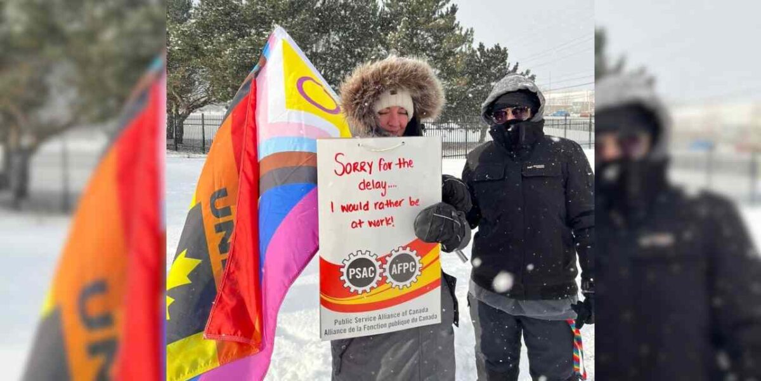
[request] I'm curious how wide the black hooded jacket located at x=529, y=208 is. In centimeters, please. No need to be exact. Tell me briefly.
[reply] Just about 49 cm.
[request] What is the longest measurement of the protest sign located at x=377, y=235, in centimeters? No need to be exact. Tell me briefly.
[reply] Estimated 56 cm.
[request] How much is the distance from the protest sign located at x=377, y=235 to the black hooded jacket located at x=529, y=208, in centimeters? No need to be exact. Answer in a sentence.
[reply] I'd say 79 cm.
